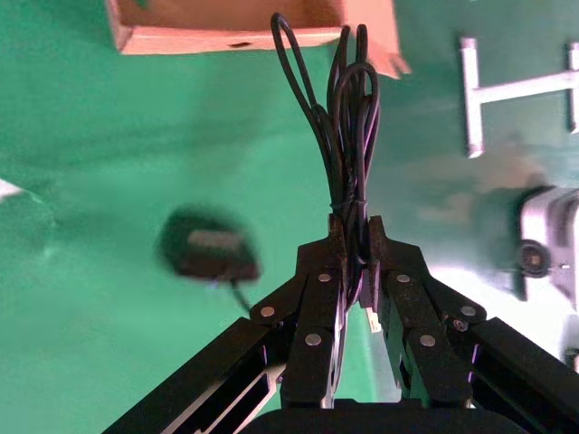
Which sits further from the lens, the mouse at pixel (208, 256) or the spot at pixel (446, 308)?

mouse at pixel (208, 256)

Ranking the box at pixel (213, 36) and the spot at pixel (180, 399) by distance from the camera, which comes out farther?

box at pixel (213, 36)

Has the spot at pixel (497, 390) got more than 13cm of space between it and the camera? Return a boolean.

False

